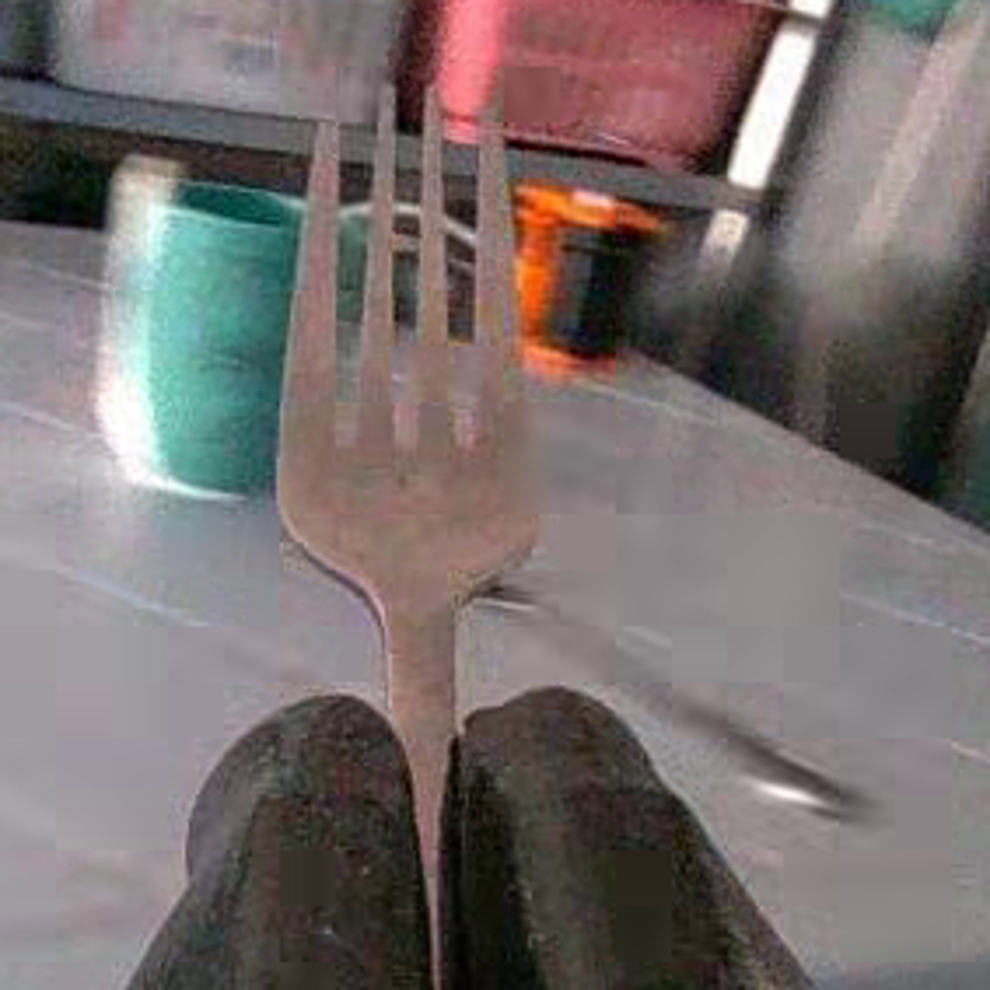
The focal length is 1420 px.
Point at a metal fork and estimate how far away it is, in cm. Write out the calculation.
Position in the image: (407, 498)
Endpoints: (278, 495), (529, 474)
Span in the image = sqrt((529 - 278)^2 + (495 - 474)^2) = 252 px
Physical span: about 2.4 cm
Depth = focal length * physical span / span in the image = 1420 * 2.4 / 252 = 13.5 cm
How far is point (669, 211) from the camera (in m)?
1.09
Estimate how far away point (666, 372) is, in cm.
80.6
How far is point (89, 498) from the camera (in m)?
0.46
